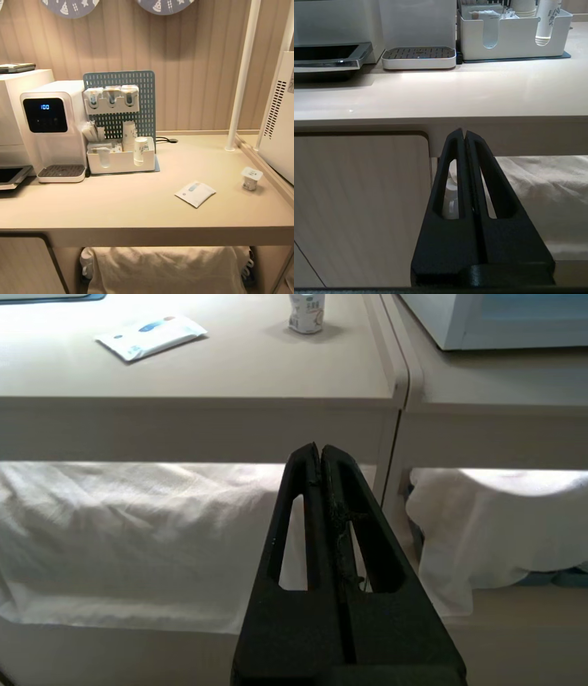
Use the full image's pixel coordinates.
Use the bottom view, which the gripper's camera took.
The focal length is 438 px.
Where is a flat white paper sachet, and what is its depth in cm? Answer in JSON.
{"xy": [151, 335], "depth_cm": 58.8}
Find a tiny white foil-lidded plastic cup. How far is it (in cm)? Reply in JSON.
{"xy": [306, 301], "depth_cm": 56.9}
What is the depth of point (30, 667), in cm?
100.3
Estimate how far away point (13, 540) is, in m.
0.830
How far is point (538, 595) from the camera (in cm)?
84.9
